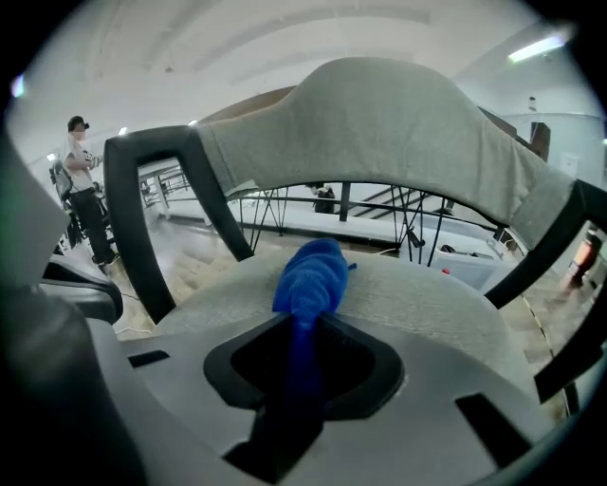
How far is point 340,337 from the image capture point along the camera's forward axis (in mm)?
73

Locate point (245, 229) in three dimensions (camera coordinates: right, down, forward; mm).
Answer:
(-541, -112, 1250)

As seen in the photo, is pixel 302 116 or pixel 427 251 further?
pixel 427 251

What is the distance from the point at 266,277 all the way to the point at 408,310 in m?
0.163

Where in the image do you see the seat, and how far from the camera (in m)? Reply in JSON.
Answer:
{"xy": [428, 298], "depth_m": 0.126}

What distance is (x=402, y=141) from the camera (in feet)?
0.618

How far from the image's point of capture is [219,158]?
16.2 centimetres

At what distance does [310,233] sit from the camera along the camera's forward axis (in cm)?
106.7

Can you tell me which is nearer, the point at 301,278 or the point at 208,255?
the point at 301,278

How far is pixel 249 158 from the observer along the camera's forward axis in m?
0.188

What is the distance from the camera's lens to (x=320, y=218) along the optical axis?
1.138 meters

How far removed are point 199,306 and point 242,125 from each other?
9.53 inches

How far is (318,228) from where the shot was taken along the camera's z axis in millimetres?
1042

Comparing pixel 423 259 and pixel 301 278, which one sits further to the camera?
pixel 423 259

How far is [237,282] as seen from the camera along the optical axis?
0.542 ft

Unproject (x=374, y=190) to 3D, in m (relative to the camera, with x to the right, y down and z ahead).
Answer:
(1.112, -0.815, 2.071)

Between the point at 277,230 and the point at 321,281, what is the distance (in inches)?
42.12

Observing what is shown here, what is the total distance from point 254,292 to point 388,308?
14.3cm
